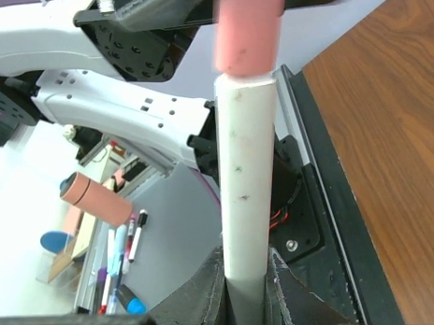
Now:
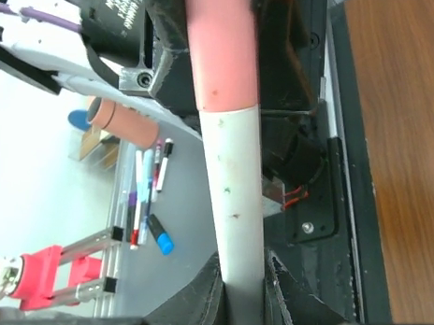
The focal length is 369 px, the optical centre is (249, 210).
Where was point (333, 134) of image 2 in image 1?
[306, 162]
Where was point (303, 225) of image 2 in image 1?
[287, 244]
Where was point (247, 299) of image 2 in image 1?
moved
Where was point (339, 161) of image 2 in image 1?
[316, 181]
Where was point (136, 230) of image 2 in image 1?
[103, 305]
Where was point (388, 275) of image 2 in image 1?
[386, 269]
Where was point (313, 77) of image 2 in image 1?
moved
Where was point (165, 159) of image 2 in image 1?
[138, 229]
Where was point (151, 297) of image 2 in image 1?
out of view
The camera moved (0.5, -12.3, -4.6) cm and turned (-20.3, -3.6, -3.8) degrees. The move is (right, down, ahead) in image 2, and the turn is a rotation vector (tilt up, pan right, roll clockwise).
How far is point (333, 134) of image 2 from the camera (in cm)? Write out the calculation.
In image 1: (306, 162)
Lens distortion: small
Without the rotation = (306, 162) rotated by (20.3, 3.6, 3.8) degrees = (347, 20)
Parallax in y = 20 - 134 = -114 px
Pixels from centre = 20 - 210 = -190 px
Depth = (focal length * move down - pixels from centre * move ahead) / parallax = (369 * (-12.3) - (-190) * (-4.6)) / (-114) = (-4538.7 - 874) / (-114) = -5412.7 / (-114) = 47.5 cm
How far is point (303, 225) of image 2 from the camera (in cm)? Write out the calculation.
In image 1: (287, 244)
Lens distortion: small
Without the rotation = (287, 244) rotated by (20.3, 3.6, 3.8) degrees = (314, 114)
Parallax in y = 114 - 225 = -111 px
Pixels from centre = 114 - 210 = -96 px
Depth = (focal length * move down - pixels from centre * move ahead) / parallax = (369 * (-12.3) - (-96) * (-4.6)) / (-111) = (-4538.7 - 441.6) / (-111) = -4980.3 / (-111) = 44.9 cm
